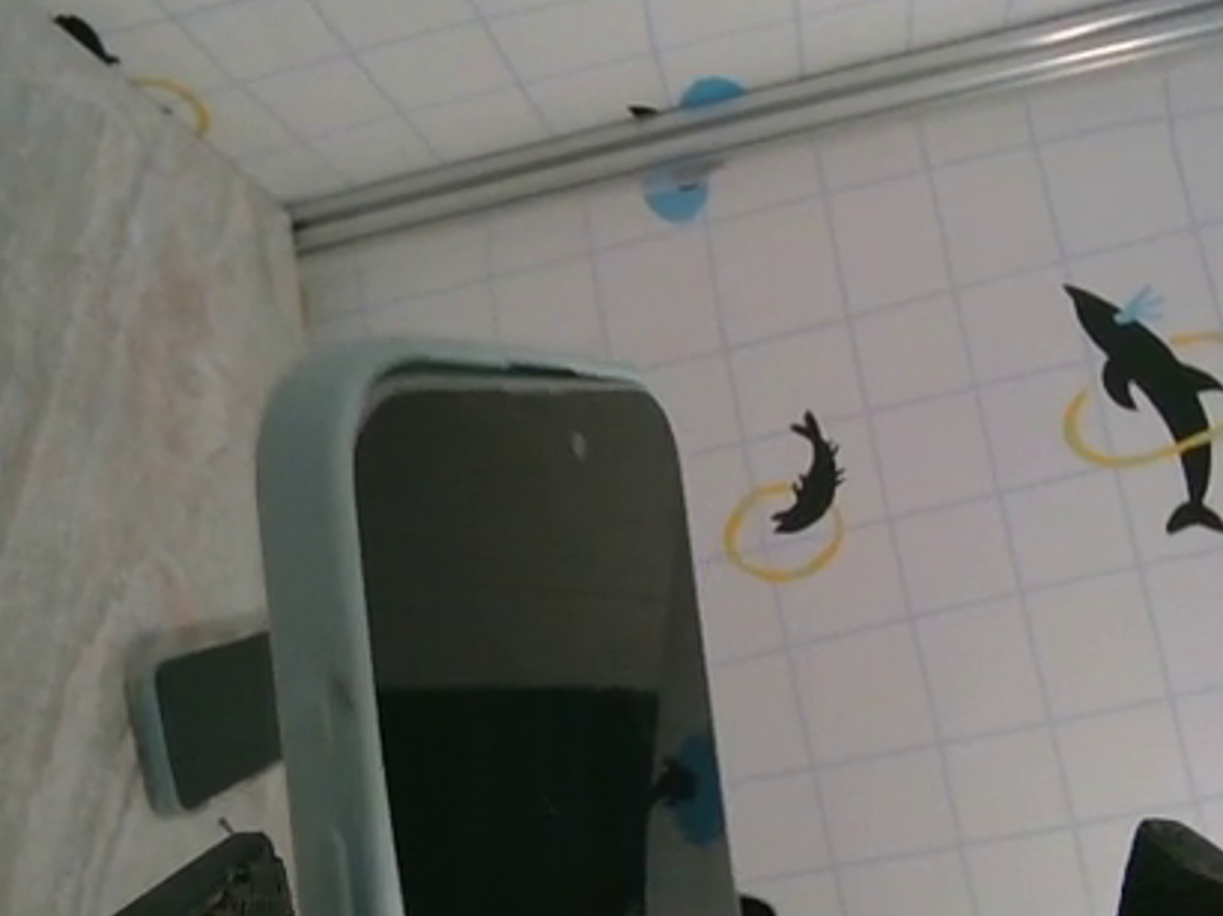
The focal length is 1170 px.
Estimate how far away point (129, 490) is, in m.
0.56
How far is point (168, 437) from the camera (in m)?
0.60
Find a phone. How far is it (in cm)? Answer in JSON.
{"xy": [198, 702], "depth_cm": 55.7}
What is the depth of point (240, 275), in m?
0.72
